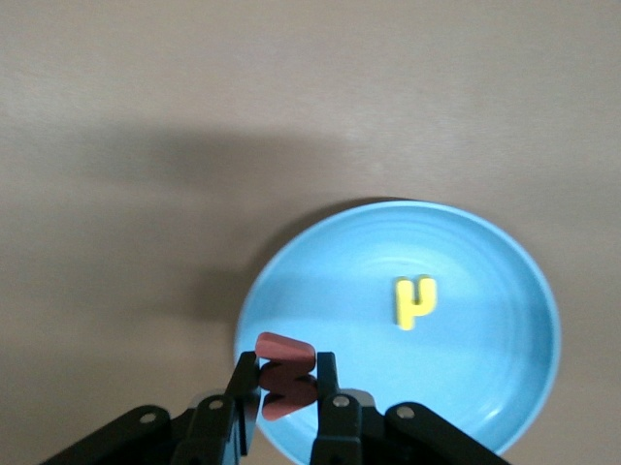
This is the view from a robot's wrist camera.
[request] Grasp planning: width of the small red foam letter near [286, 376] in cm? Round it.
[reply] I'd estimate 2 cm.
[request] Need depth of the tiny yellow foam letter near [414, 301] from the camera. Use cm. Round it.
[reply] The depth is 24 cm.
[request] So how long's the small red foam letter near [286, 376] in cm? Round it.
[reply] It measures roughly 3 cm.
[request] Q: distance between the tiny yellow foam letter near [414, 301] and the small red foam letter near [286, 376] in cm? Round it.
[reply] They're about 12 cm apart.
